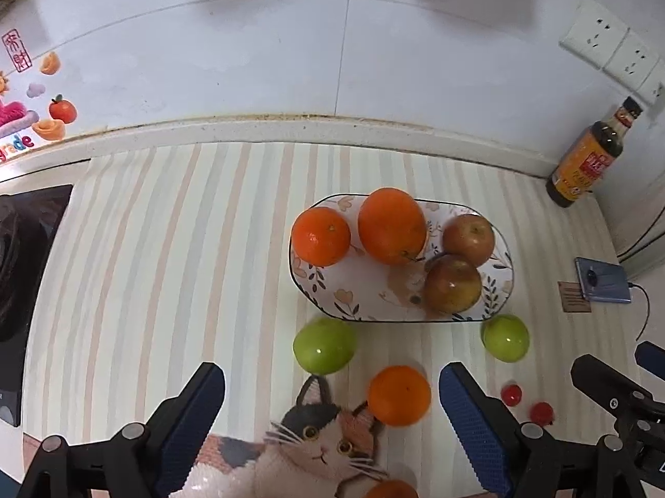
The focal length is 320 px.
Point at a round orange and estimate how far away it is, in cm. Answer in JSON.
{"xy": [320, 233], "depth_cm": 31.5}
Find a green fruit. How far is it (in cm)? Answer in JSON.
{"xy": [326, 343], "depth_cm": 28.6}
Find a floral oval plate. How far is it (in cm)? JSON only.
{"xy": [358, 289], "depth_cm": 35.3}
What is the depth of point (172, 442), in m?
0.072
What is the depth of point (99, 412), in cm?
27.9
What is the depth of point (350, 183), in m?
0.418
